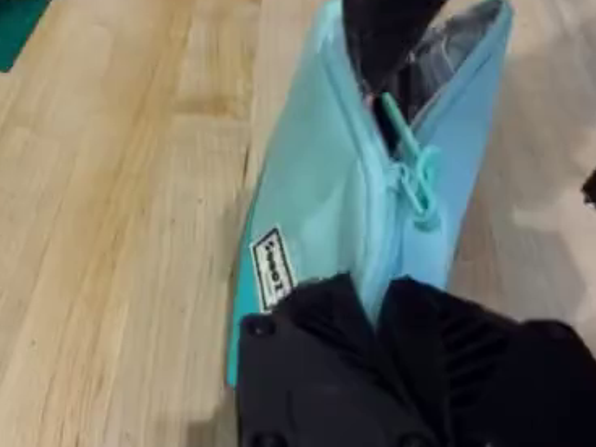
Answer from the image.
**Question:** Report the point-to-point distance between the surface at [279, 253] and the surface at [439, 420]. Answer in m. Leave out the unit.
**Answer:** 0.093

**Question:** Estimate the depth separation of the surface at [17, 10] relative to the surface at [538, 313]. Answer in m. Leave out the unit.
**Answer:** 0.065

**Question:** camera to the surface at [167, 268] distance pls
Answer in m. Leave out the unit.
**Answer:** 0.281

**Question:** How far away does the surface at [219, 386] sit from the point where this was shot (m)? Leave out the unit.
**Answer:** 0.251

